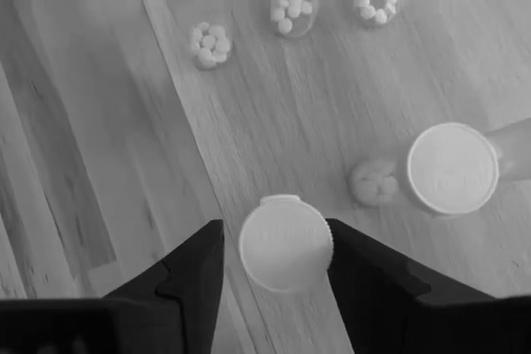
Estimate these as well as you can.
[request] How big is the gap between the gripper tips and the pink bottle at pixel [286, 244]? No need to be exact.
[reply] About 2 cm from the pink bottle at pixel [286, 244].
